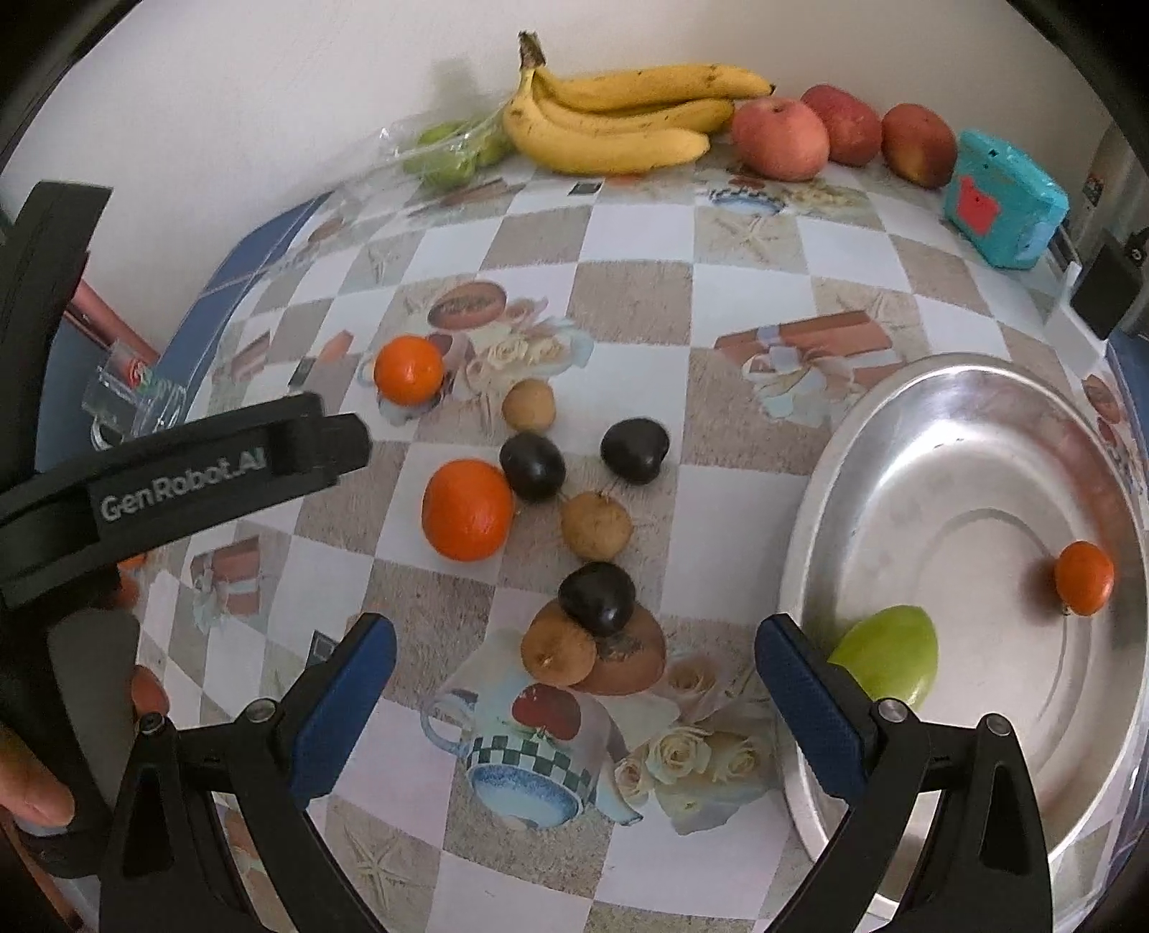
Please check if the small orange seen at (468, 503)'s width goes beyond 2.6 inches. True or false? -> False
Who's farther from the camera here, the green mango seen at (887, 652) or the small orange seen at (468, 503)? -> small orange
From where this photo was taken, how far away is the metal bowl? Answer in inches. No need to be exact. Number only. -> 6
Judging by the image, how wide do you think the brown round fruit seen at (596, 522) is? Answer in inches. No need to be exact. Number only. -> 1
